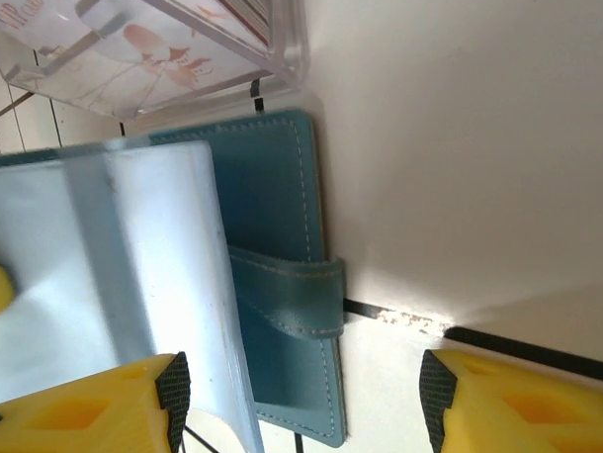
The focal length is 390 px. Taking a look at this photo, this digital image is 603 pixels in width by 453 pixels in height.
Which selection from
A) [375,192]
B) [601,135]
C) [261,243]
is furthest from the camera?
[261,243]

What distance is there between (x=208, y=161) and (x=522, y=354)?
0.09 meters

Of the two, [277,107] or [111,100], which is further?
[111,100]

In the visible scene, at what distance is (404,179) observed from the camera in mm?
90

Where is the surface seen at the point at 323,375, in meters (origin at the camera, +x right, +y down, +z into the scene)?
(0.007, 0.046, 0.120)

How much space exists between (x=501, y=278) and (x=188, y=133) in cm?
10.5

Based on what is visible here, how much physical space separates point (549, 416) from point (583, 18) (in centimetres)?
6.7

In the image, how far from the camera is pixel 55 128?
252 millimetres

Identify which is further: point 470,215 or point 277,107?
point 277,107

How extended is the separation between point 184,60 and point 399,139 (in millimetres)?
66

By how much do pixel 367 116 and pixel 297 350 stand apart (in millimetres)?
74

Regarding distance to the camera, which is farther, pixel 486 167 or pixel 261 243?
pixel 261 243

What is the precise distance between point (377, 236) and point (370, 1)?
54 millimetres

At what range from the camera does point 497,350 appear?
8.4cm

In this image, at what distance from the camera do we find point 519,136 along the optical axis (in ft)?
0.24

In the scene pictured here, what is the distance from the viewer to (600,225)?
0.219 feet

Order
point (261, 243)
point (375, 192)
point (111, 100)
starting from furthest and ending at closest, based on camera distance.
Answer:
point (111, 100), point (261, 243), point (375, 192)

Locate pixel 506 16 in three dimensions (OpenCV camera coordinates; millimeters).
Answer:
(36, -37, 69)

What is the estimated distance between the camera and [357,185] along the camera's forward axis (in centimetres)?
9.9

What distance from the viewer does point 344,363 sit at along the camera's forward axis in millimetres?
117

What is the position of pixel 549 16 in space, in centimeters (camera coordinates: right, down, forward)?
(4.1, -3.5, 6.5)

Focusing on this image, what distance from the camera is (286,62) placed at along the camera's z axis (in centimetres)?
10.5

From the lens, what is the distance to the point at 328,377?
119 millimetres
